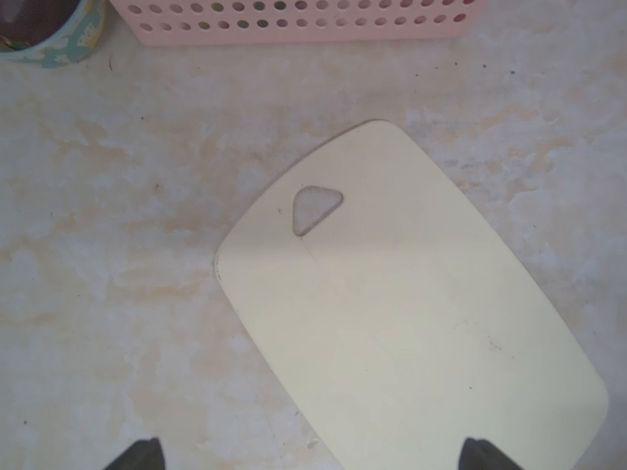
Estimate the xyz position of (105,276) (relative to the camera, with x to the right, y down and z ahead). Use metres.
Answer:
(-0.161, 0.030, 0.237)

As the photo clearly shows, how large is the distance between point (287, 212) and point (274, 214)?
0.010 meters

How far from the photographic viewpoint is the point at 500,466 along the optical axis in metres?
0.076

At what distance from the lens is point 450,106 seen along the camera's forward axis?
26.7 centimetres

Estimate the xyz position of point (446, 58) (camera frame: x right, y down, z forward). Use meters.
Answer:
(0.105, -0.131, 0.273)

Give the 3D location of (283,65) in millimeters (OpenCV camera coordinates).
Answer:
(-25, -127, 267)

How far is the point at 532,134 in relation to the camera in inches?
10.50

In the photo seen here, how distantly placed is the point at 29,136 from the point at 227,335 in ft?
0.719

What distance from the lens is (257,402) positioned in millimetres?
228

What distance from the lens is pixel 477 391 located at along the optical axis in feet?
0.771

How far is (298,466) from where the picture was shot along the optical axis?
22.3 centimetres

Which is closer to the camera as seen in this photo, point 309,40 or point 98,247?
point 98,247

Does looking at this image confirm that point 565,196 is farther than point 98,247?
Yes

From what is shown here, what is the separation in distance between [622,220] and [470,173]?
0.119 meters

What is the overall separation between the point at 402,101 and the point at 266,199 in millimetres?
131

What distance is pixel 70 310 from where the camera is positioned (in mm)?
232

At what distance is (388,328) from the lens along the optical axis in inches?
9.38

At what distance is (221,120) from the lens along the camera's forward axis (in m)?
0.258

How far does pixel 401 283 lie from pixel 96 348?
0.236m

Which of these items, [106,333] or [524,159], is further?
[524,159]

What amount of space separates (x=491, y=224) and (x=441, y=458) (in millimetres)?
167
